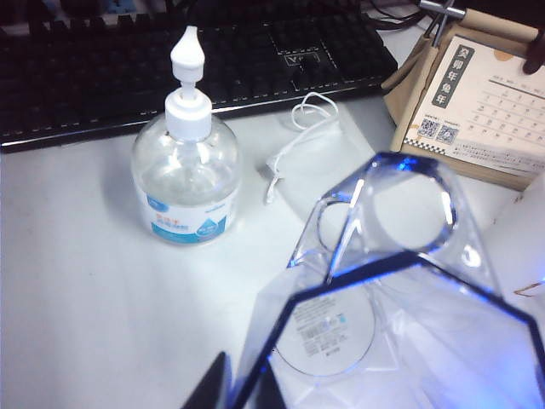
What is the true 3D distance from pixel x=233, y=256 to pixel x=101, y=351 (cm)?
12.2 centimeters
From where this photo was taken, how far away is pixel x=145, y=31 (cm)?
42.2 centimeters
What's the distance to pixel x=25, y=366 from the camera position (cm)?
26.6 centimeters
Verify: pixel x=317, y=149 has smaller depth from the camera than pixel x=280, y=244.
no
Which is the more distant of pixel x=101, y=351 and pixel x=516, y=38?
pixel x=516, y=38
